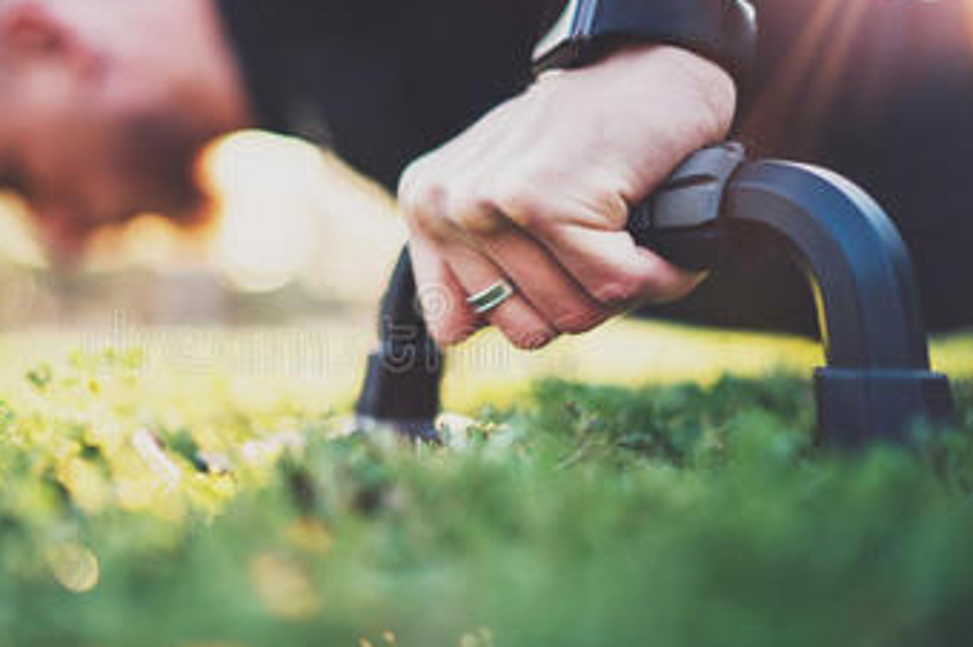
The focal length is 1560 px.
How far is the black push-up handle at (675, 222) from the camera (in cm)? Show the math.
Opposite edges: (364, 371), (948, 378)
Real span ≈ 16.8 cm
Span in pixels = √((948 - 364)² + (378 - 371)²) = 584 px
Distance = focal length · real span / span in pixels = 1560 · 16.8 / 584 = 44.9 cm
